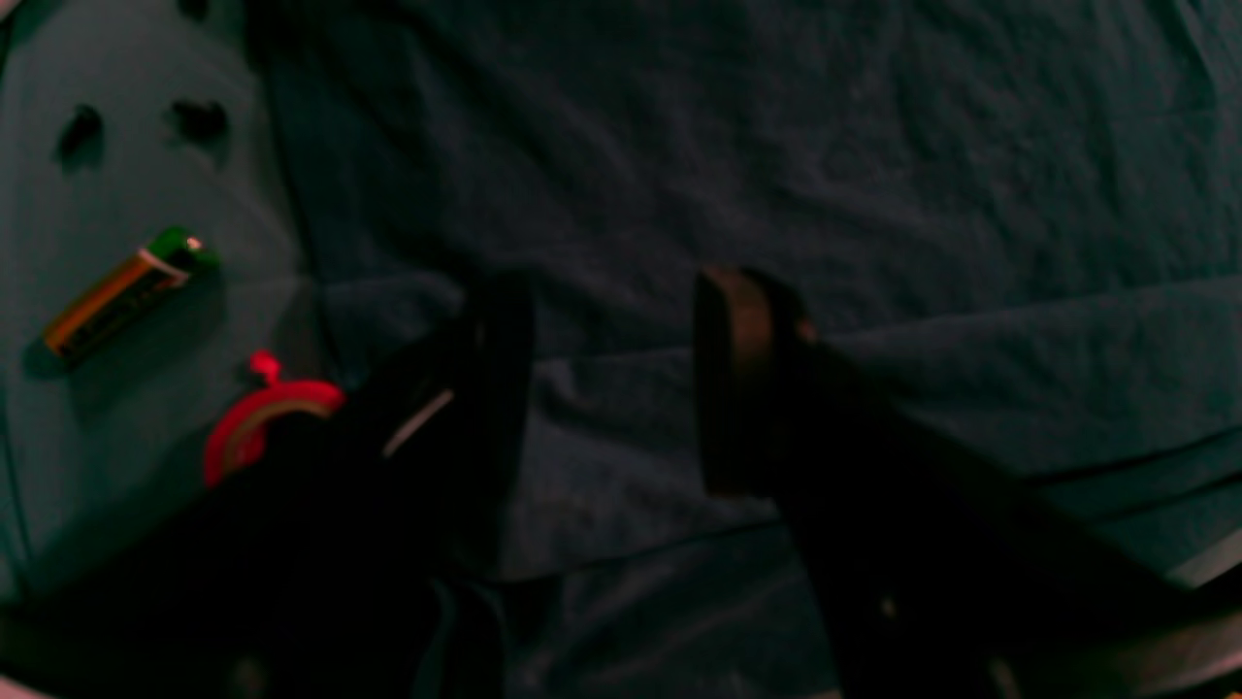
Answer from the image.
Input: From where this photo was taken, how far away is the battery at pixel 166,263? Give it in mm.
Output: 153 mm
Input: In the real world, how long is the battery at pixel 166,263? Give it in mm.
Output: 53 mm
